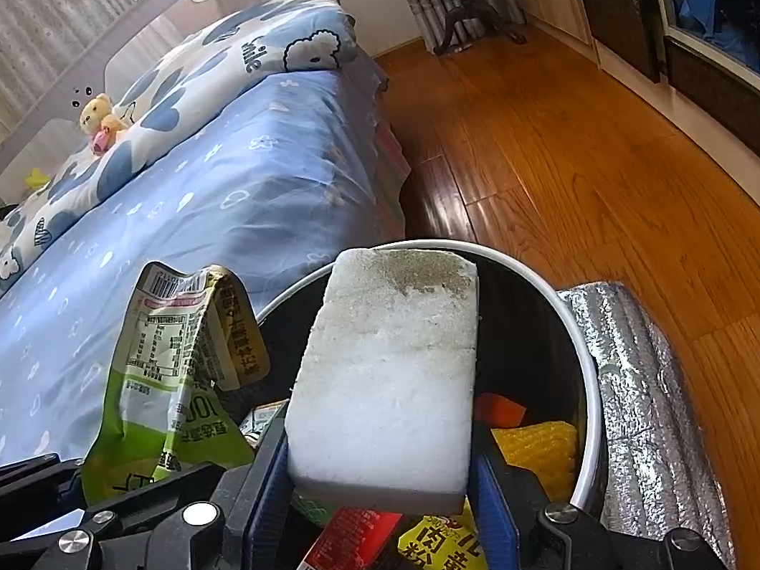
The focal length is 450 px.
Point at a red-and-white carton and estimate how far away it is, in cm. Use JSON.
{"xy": [342, 559], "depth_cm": 16.9}
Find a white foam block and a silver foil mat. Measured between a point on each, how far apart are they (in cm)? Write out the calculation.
White foam block: pixel (388, 376), depth ~ 12.3 cm
Silver foil mat: pixel (647, 412), depth ~ 39.5 cm
Gap across the image ~ 29.2 cm
Depth gap = 39.5 - 12.3 = 27.2 cm
Distance = sqrt(gap across the image**2 + depth gap**2) = sqrt(29.2**2 + 27.2**2) = 39.9 cm
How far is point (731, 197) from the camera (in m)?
0.675
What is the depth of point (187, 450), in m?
0.169
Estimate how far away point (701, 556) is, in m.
0.060
